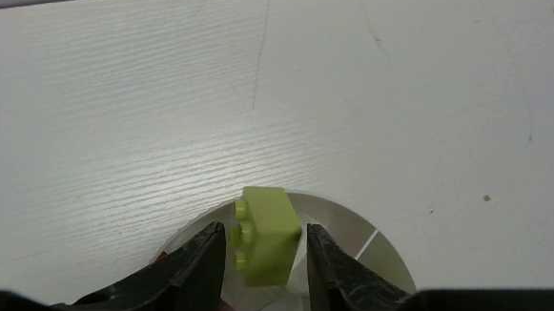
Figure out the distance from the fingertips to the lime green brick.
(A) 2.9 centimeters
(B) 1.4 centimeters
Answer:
B
